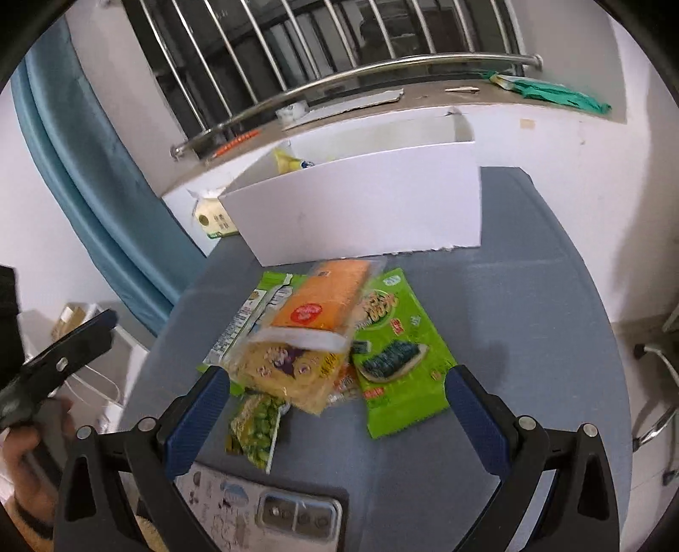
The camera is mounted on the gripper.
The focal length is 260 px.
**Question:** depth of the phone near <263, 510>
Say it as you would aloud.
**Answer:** five inches

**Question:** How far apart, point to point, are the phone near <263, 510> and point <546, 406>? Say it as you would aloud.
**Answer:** nine inches

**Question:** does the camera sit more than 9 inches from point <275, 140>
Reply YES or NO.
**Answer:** YES

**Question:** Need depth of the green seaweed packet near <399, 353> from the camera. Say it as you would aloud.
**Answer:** seven inches

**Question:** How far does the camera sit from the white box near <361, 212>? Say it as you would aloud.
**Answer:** ten inches

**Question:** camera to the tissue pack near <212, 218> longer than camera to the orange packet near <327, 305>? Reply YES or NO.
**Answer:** YES

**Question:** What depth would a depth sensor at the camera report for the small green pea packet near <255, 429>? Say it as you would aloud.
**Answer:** six inches

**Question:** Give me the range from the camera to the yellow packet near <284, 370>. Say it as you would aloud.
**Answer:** seven inches

